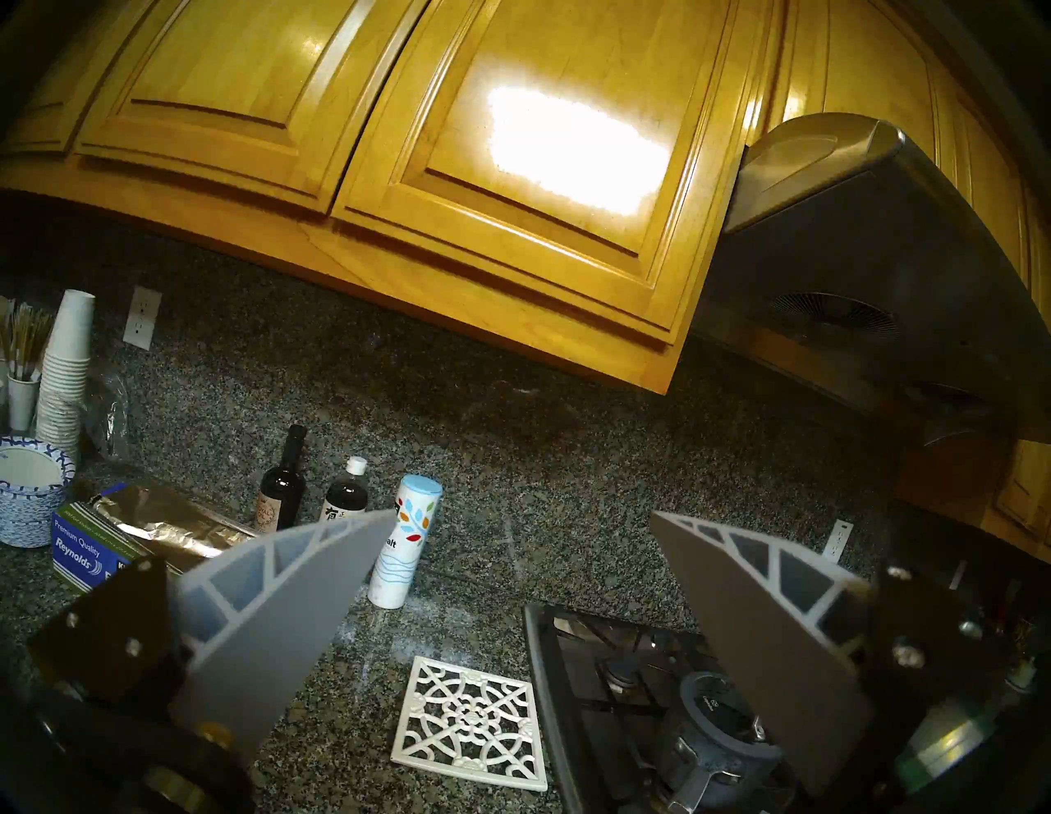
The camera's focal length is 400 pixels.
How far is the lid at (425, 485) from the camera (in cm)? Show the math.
Actual span ≈ 6.5 cm
Endpoints: (402, 478), (442, 491)
Span in pixels = sqrt((442 - 402)^2 + (491 - 478)^2) = 42 px
Distance from the camera = focal length * actual span / span in pixels = 400 * 6.5 / 42 = 61.9 cm
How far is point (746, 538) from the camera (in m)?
0.08
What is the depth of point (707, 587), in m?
0.09
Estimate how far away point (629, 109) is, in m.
0.42
